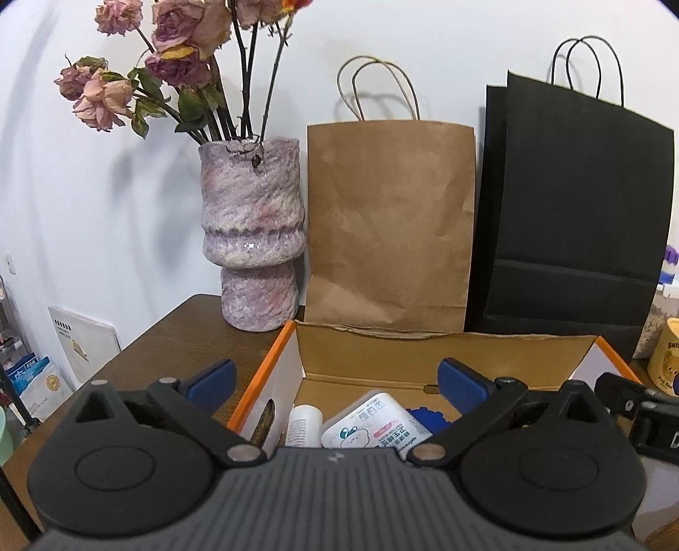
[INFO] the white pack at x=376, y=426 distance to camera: 7.8 in
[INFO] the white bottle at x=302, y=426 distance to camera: 8.8 in
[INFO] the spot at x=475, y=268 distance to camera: 14.2 in
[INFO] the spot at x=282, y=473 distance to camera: 2.1 in
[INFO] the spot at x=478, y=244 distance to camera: 13.9 in
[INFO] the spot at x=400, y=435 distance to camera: 7.3 in
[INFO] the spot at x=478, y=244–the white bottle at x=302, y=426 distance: 11.1 in
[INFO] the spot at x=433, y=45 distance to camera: 12.4 in
